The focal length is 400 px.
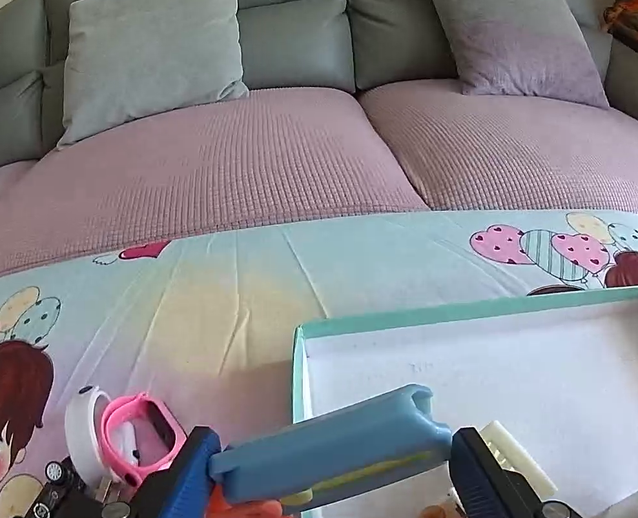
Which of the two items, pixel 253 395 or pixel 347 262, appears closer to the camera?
pixel 253 395

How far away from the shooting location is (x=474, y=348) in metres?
0.24

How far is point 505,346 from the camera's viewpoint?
9.36 inches

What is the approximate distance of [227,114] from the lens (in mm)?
637

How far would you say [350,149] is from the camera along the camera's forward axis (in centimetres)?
51.5

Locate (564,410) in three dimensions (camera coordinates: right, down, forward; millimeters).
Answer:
(152, 87, 196)

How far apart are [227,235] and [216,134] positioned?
27.3 centimetres

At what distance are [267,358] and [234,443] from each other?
0.15m

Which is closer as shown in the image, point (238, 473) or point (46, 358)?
point (238, 473)

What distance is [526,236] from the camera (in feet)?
1.09

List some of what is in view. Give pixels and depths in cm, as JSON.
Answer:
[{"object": "gray sofa", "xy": [294, 41], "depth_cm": 78.4}]

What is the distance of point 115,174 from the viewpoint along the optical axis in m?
0.51

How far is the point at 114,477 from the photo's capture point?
169 millimetres

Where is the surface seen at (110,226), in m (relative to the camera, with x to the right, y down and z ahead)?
(-0.241, -0.047, 0.418)

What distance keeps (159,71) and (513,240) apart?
0.68 metres

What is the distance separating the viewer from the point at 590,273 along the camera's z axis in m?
0.28

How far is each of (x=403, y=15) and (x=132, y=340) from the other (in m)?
0.86
